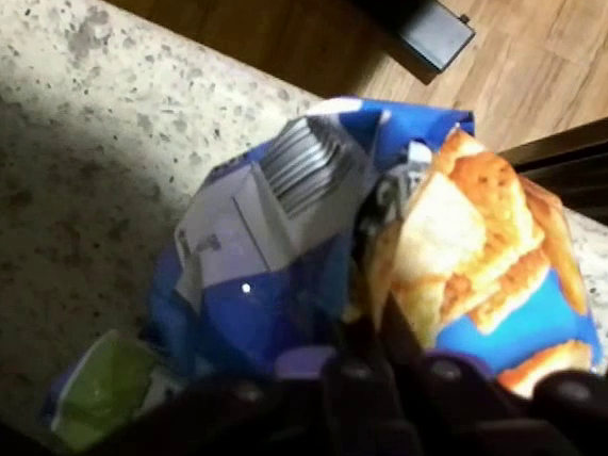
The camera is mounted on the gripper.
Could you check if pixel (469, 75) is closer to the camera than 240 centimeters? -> Yes
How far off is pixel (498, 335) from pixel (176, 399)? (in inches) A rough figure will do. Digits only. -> 3
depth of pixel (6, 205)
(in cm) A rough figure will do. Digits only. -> 30
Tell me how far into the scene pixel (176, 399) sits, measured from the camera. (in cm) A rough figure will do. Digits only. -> 12
